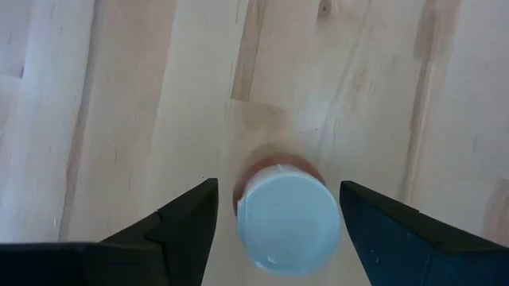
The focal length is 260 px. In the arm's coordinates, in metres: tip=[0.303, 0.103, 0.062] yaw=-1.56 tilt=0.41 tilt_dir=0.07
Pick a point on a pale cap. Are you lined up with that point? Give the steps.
Pale cap: at (288, 225)
Going straight down, the gripper lands at: (280, 190)
Error right in the image ≈ -0.001 m
Error up in the image ≈ -0.003 m
Image right, in the arm's axes = (cos(yaw), sin(yaw)) = (cos(-1.56), sin(-1.56)) = (0.011, -1.000)
Image up, in the arm's axes = (-sin(yaw), cos(yaw)) = (1.000, 0.011)
Move = error right * image right + error up * image up = -0.001 * (0.011, -1.000) + (-0.003) * (1.000, 0.011) = (-0.003, 0.001) m
Goal = tip + move = (0.303, 0.103) + (-0.003, 0.001) = (0.300, 0.104) m
Distance to move = sqrt((-0.003)^2 + 0.001^2) = 0.003 m
Lined up (within 0.02 m)? 0.003 < 0.02, so yes
